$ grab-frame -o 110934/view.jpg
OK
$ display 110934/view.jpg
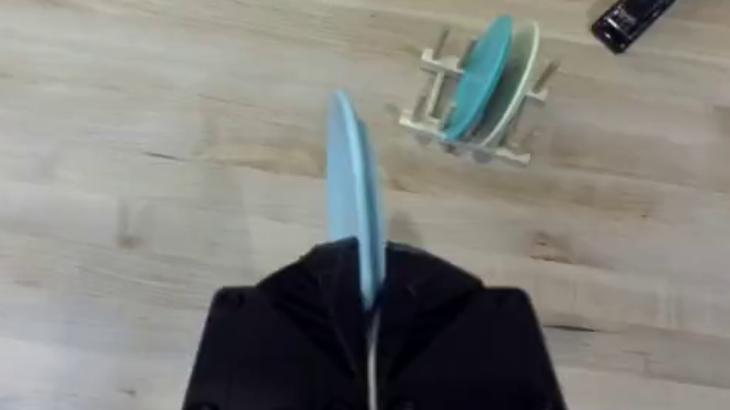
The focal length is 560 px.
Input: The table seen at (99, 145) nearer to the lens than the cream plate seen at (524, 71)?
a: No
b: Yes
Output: a
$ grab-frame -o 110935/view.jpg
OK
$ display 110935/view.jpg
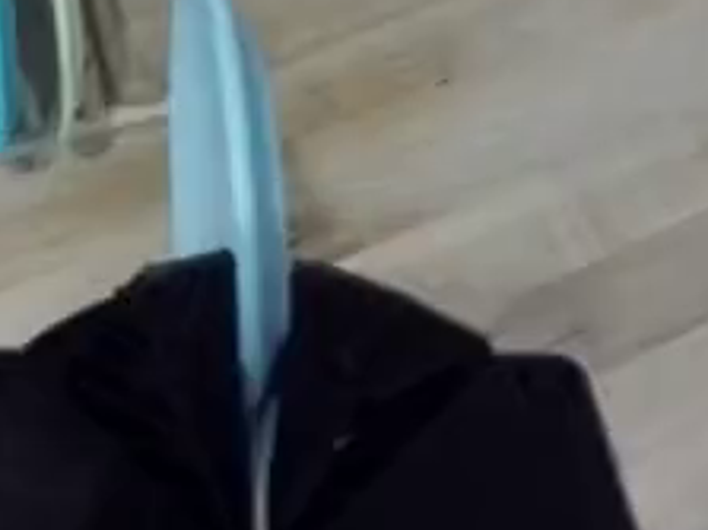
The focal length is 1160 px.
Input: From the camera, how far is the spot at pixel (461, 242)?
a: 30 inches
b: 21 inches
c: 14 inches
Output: b
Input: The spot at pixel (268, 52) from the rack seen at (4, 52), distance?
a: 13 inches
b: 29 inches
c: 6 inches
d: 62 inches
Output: c
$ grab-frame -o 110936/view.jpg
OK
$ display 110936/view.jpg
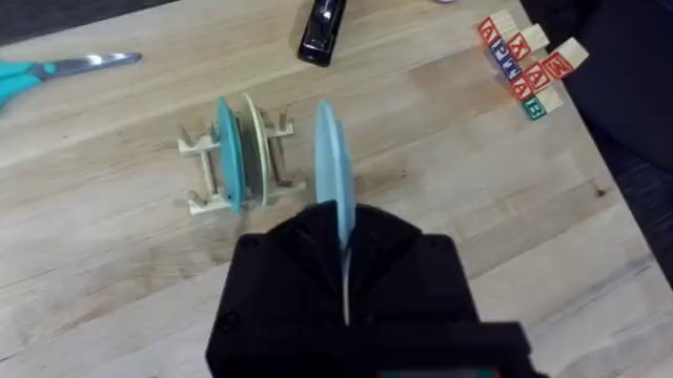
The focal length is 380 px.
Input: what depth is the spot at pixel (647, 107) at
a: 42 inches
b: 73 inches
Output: a
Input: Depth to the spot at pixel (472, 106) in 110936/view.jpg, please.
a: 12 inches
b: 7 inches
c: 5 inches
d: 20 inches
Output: d
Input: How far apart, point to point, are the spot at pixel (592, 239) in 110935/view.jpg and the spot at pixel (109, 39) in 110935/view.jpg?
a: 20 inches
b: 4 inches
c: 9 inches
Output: c
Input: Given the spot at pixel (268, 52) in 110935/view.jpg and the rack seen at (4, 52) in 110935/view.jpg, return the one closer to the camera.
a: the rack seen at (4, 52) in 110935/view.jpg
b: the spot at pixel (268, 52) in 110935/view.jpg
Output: a
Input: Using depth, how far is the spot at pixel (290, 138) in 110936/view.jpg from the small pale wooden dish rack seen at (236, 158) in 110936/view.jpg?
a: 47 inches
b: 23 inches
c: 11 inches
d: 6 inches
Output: d
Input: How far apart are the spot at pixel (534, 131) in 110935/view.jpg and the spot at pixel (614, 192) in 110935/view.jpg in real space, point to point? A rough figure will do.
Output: 2 inches
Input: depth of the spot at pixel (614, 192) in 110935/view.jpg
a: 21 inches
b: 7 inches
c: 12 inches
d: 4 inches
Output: a
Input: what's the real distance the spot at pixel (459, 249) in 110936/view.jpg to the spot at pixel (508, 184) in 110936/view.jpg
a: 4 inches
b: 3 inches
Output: a
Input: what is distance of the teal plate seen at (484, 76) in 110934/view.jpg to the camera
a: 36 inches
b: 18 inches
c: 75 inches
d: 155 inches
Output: b
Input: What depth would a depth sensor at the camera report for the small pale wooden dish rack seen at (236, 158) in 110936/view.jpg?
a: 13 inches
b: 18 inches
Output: a
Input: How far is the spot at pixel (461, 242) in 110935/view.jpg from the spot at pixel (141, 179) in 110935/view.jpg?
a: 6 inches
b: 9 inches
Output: a
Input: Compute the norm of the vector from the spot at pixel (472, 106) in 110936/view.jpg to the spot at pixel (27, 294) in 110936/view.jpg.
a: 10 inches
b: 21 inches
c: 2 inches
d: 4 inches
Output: b
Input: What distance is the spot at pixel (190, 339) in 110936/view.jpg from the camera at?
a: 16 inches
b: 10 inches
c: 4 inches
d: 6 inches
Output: a
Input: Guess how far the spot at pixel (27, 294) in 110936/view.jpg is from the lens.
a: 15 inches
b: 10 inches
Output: a
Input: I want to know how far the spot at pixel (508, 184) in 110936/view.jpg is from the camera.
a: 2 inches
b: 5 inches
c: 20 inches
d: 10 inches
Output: c
